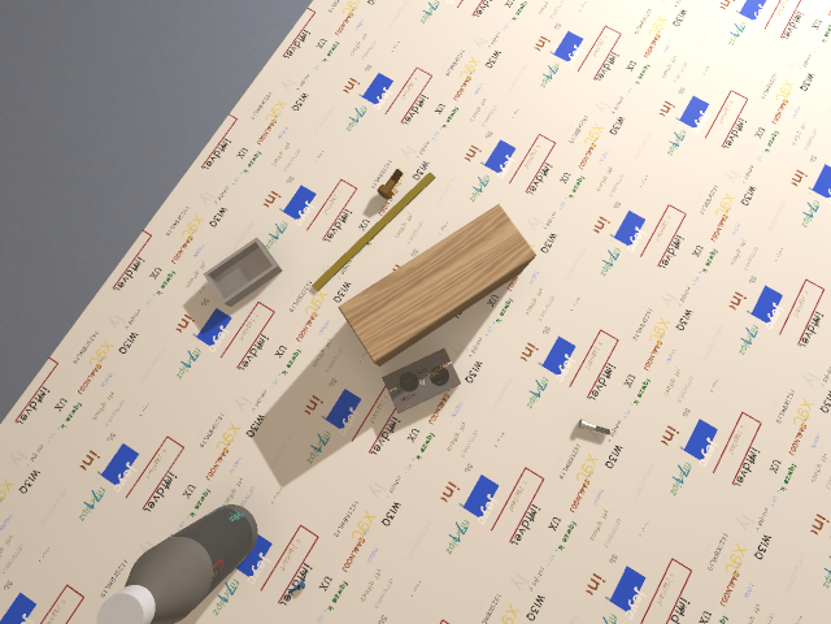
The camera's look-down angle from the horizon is 80°.
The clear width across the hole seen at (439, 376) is 2 cm.
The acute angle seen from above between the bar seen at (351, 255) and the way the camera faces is 45°.
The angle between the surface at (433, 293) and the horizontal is 0°.
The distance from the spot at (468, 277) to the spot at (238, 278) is 25 cm.
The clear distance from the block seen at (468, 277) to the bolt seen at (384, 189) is 9 cm.
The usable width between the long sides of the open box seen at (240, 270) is 3 cm.
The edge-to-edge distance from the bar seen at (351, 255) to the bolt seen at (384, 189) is 1 cm.
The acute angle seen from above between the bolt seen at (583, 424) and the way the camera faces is 72°.
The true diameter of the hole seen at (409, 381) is 2 cm.
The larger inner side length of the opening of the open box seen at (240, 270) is 6 cm.
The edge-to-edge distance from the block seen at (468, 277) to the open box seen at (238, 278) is 9 cm.
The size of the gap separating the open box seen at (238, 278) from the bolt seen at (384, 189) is 14 cm.
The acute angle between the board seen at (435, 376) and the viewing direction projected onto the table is 66°.
